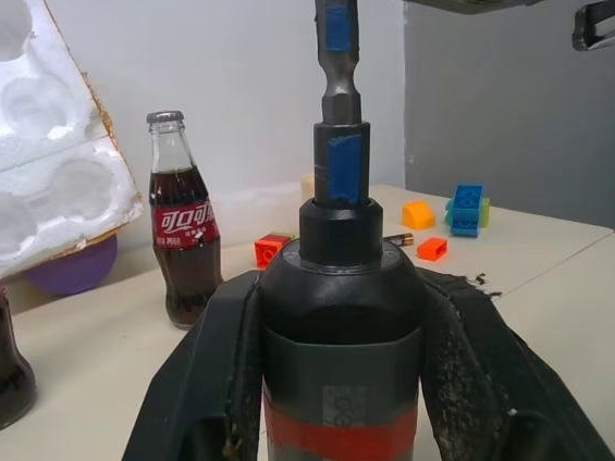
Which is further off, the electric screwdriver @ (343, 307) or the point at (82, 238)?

the point at (82, 238)

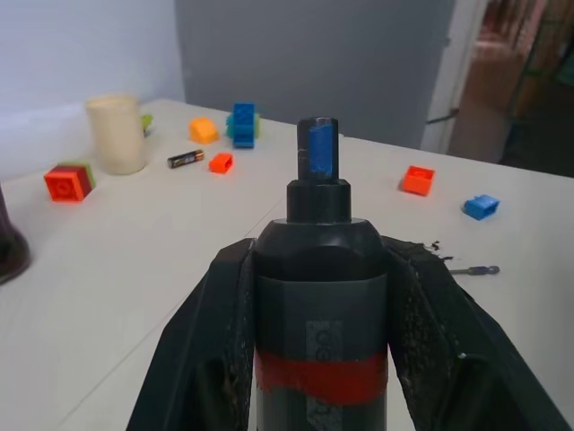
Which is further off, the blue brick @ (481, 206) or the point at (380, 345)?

the blue brick @ (481, 206)

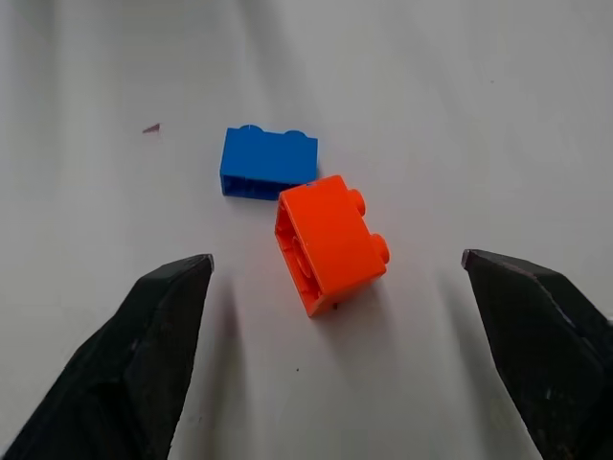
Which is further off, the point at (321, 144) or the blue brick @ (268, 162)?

the point at (321, 144)

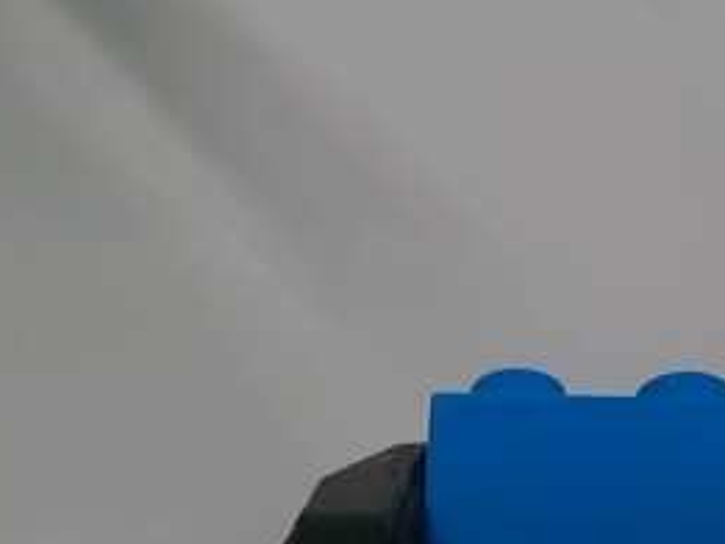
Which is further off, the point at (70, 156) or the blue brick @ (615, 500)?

the point at (70, 156)

